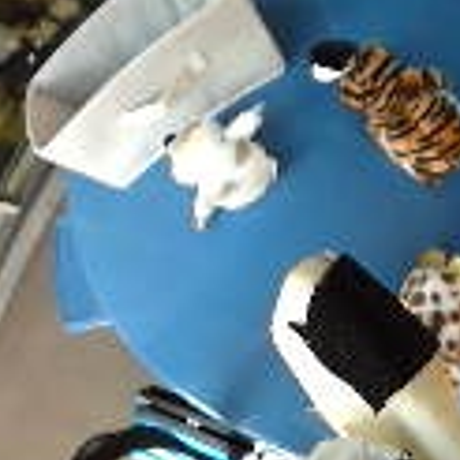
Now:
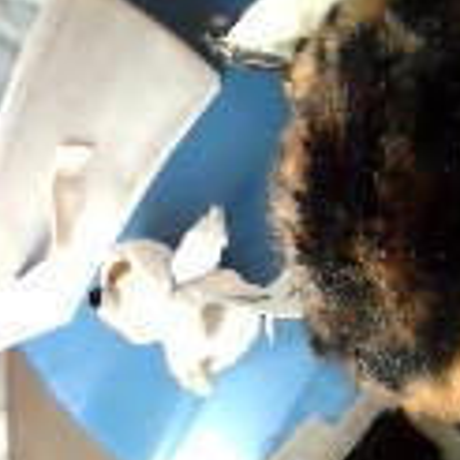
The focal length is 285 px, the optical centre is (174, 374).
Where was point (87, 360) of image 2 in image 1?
[125, 219]
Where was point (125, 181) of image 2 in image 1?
[213, 98]
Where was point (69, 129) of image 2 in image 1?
[203, 49]
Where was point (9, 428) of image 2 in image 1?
out of view
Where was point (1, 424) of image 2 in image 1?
out of view
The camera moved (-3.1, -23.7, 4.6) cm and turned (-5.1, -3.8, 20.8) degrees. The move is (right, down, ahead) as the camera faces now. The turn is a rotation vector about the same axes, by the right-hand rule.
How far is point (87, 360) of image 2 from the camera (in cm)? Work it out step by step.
Match in image 1: (125, 219)
Lens distortion: too large to triangulate
Depth ≈ 37.5 cm
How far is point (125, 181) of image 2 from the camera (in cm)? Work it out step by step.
Match in image 1: (213, 98)
Lens distortion: too large to triangulate
Depth ≈ 20.2 cm
